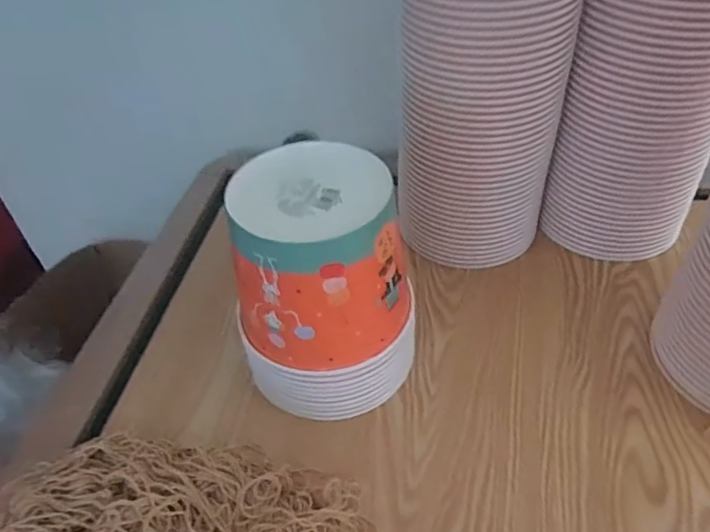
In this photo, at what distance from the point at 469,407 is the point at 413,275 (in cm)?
18.0

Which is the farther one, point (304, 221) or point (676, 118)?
point (676, 118)

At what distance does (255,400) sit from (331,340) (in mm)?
138

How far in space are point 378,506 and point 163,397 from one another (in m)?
0.24

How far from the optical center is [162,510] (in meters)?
0.44

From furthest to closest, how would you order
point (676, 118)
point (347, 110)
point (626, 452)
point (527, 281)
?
point (347, 110) → point (527, 281) → point (676, 118) → point (626, 452)

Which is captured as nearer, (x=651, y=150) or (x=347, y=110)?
(x=651, y=150)

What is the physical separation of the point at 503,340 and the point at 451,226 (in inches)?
5.58

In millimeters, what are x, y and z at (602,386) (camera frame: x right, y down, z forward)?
(225, 109, 531)

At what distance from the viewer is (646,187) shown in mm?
593

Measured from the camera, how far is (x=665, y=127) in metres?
0.55

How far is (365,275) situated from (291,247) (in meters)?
0.06

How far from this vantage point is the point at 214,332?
0.61 metres

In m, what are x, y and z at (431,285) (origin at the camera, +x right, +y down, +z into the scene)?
(0.085, 0.022, 0.653)

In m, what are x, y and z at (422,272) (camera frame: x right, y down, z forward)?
(0.077, 0.007, 0.665)

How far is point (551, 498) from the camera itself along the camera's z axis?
0.46 metres

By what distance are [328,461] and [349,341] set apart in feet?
0.38

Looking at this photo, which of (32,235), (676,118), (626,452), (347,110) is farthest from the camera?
(347,110)

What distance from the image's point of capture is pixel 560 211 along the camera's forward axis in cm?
65.4

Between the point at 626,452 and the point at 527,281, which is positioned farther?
the point at 527,281

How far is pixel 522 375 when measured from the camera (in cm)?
54.1

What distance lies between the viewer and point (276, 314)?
45.7 centimetres

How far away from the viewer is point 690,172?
58.4 cm
